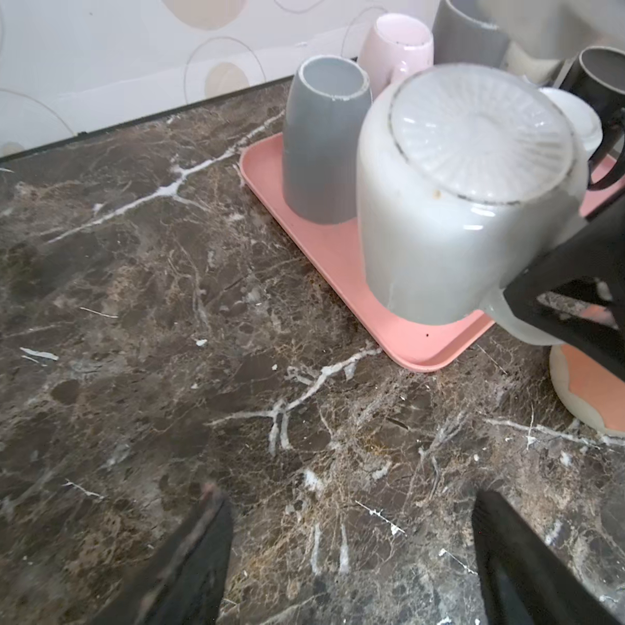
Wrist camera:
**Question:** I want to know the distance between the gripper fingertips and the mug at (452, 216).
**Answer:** about 9.4 centimeters

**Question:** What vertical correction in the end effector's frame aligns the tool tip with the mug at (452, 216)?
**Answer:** 6.0 centimeters up

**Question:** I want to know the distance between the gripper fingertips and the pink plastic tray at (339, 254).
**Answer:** about 23.6 centimeters

